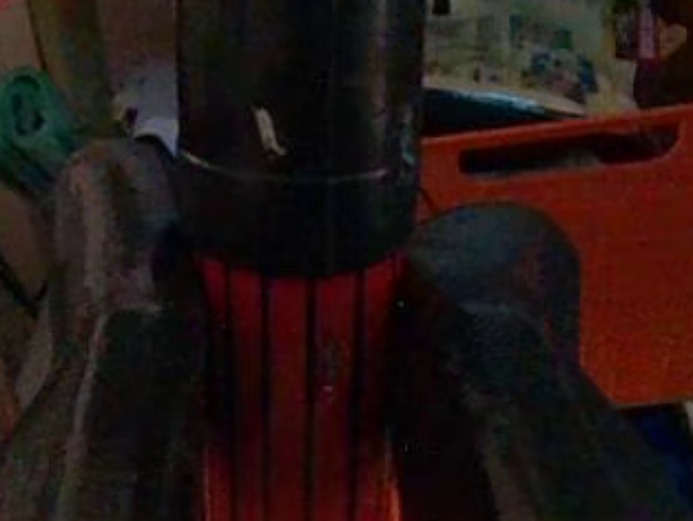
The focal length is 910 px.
The point at [612, 167] — depth? 0.450 m.
Let me know whether the point at [160, 406] is farther from the camera than 0.16 m. (Y/N) N.
distance from camera to the point at [293, 185]? 0.074 m.
What depth would a depth sensor at the camera report for the point at [556, 251]? 0.090 m.
Work out how far the point at [129, 242] is from the camera's viewpoint. 0.082 m.
How far from the camera would you say the point at [302, 83] is? 0.070 m.
